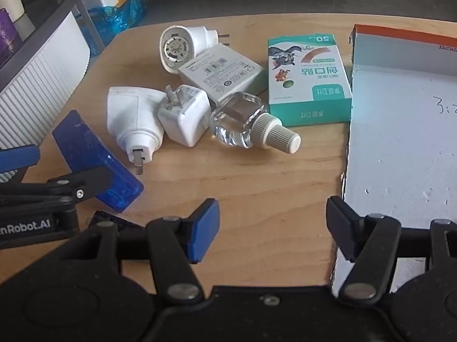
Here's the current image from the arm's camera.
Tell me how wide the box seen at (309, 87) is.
6.9 centimetres
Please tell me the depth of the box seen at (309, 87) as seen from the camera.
25.2 centimetres
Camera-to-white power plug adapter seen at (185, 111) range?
23.6 centimetres
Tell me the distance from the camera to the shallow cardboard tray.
24.8 centimetres
